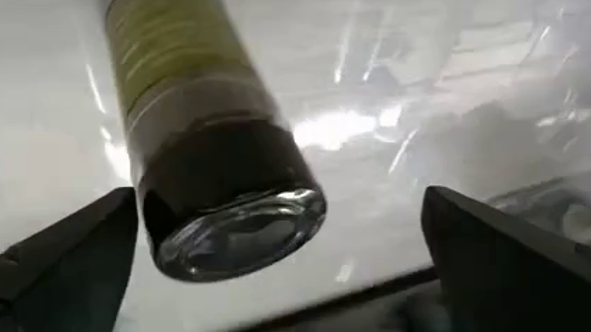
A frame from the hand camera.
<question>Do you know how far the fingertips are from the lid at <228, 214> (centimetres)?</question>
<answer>2.0 centimetres</answer>
